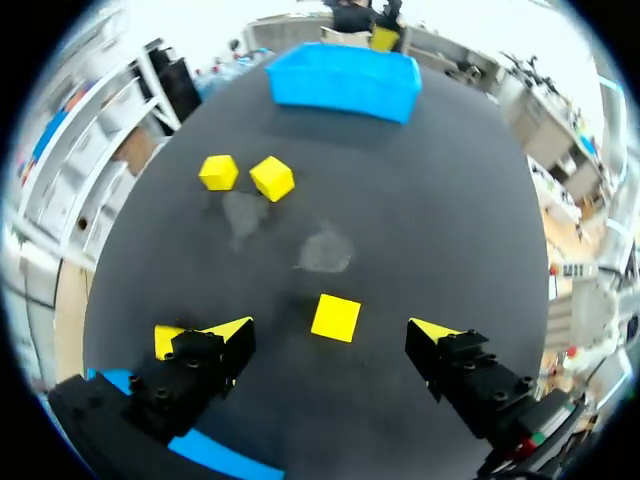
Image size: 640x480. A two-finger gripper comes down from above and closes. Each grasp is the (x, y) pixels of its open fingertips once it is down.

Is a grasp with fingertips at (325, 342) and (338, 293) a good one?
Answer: Yes

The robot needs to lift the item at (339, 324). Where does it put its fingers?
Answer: [[304, 310], [364, 326]]

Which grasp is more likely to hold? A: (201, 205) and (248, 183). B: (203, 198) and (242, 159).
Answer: B

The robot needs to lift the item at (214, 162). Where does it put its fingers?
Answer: [[199, 187], [244, 166]]

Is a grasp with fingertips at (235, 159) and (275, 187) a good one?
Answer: No

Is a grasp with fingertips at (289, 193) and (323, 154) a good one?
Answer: No

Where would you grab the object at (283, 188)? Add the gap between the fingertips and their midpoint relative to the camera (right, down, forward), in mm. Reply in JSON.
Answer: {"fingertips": [[251, 201], [292, 166]], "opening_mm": 61, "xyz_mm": [-62, -67, 217]}

